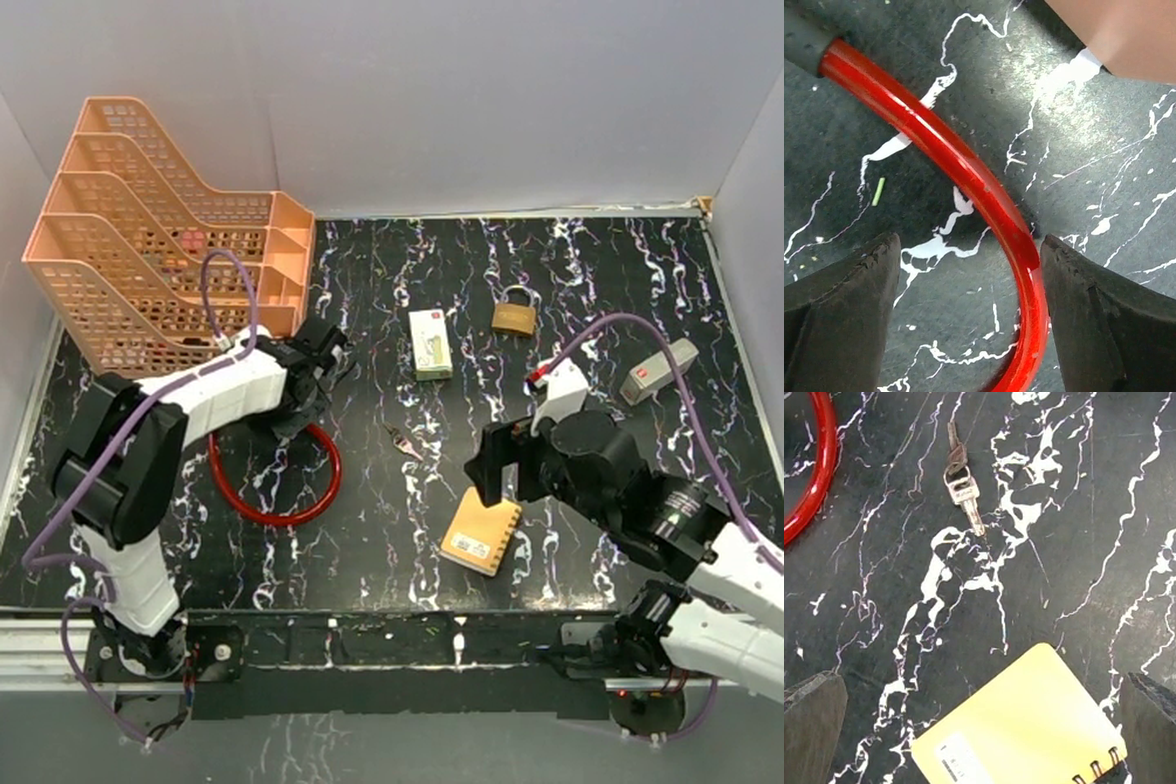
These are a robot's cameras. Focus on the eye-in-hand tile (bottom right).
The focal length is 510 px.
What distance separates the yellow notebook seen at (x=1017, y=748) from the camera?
~28.1 centimetres
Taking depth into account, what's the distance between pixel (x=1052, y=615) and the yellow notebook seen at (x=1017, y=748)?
~8.0 centimetres
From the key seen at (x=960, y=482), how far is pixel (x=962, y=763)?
~17.5 centimetres
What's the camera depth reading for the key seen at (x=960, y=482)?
~33.4 centimetres
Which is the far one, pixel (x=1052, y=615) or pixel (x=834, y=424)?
pixel (x=834, y=424)
